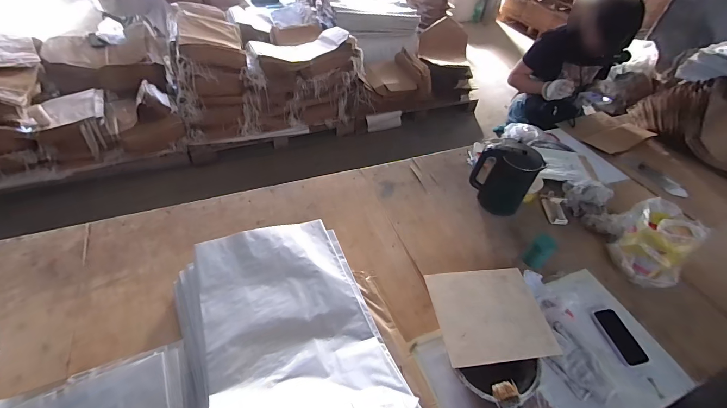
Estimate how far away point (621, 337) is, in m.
0.890
